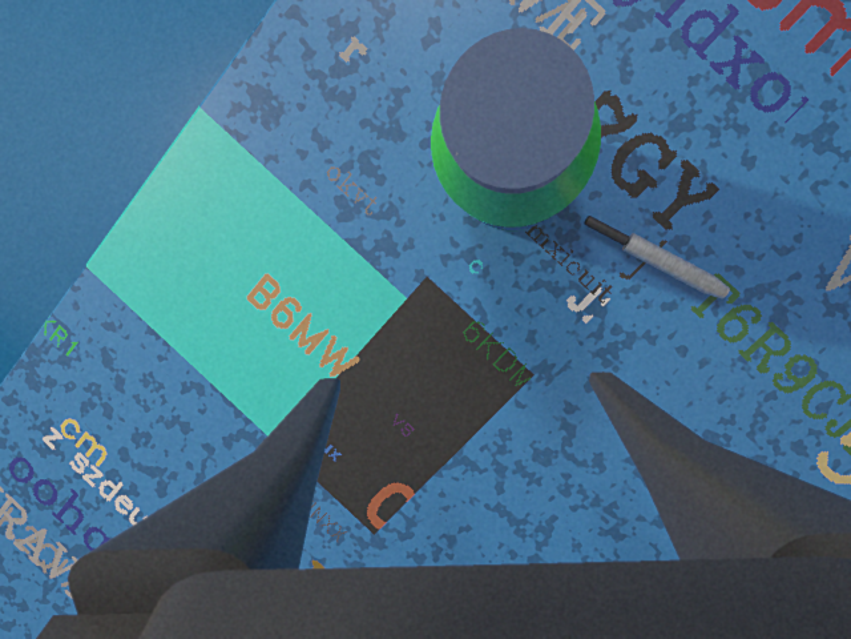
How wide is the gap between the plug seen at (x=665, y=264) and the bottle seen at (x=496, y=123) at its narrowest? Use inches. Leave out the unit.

0.5

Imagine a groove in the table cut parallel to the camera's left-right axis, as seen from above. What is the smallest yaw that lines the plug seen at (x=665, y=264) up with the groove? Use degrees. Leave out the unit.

28

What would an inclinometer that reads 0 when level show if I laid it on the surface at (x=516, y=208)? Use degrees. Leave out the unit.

69

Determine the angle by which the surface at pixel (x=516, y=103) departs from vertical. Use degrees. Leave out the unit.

90

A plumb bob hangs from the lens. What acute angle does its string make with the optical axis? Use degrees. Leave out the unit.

12

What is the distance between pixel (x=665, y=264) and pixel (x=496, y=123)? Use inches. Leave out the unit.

4.9

